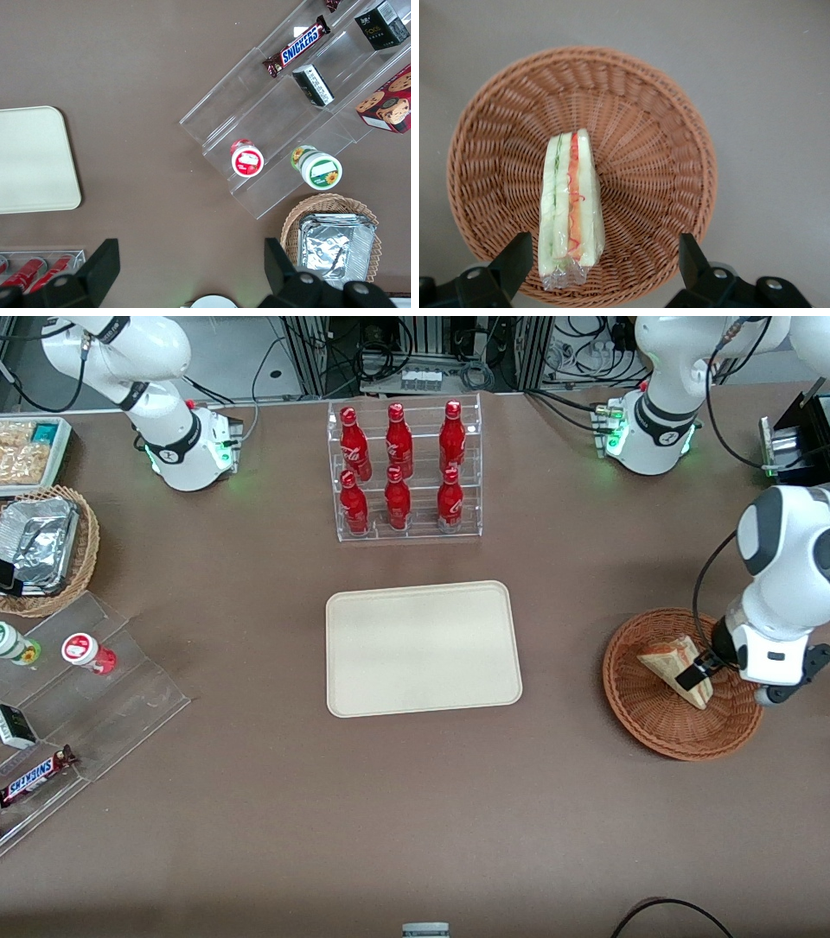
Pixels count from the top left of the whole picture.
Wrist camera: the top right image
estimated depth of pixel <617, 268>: 12 in
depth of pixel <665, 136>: 12 in
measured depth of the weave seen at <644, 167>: 12 in
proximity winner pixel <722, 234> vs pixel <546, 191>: pixel <546, 191>
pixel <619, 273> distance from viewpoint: 12 in
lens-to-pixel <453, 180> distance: 11 in
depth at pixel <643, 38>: 12 in
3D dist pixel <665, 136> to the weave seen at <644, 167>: 2 in
